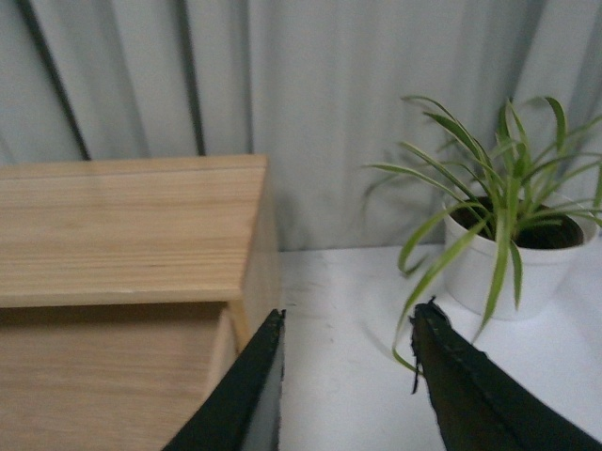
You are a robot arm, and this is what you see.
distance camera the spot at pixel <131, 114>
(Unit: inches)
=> 19.7 in, roughly.
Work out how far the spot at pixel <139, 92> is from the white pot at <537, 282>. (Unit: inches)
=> Close to 21.5 in.
